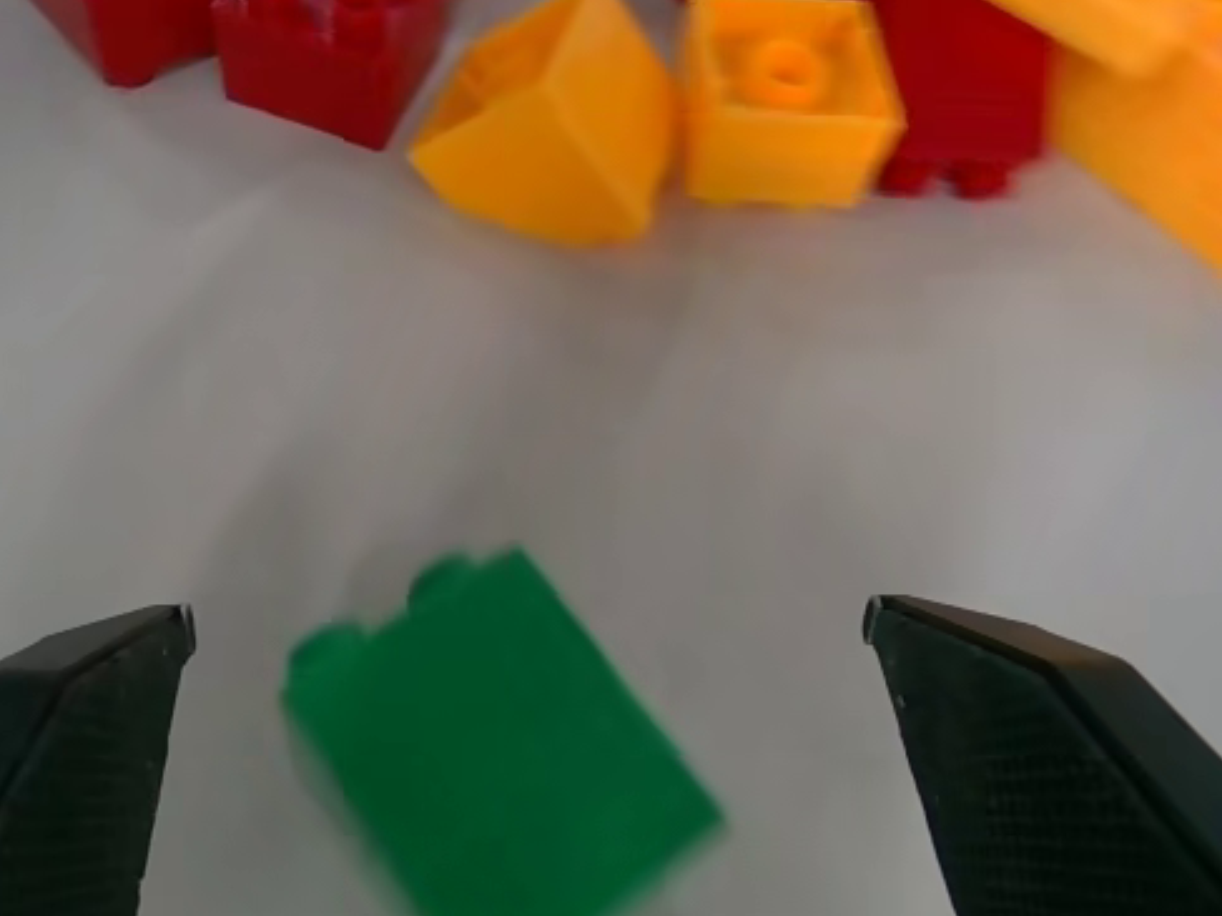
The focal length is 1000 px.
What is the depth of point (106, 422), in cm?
14.6
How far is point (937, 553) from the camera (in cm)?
14.8
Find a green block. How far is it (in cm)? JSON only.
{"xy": [498, 769], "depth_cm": 10.3}
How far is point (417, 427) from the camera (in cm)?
15.1
